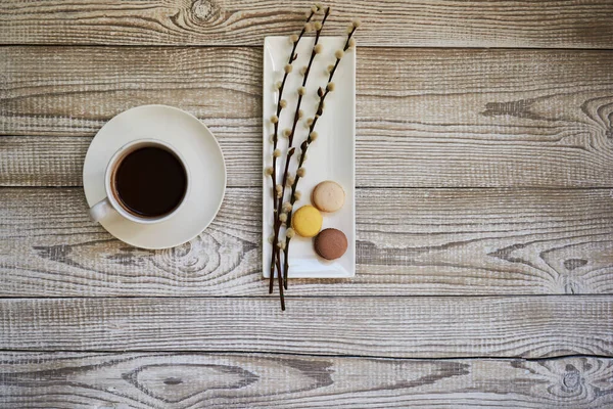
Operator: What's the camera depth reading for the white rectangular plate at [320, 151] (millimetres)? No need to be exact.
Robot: Its depth is about 852 mm.
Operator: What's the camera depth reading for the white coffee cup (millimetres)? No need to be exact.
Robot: Its depth is about 804 mm.
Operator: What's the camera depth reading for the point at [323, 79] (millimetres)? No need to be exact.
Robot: Its depth is about 851 mm.
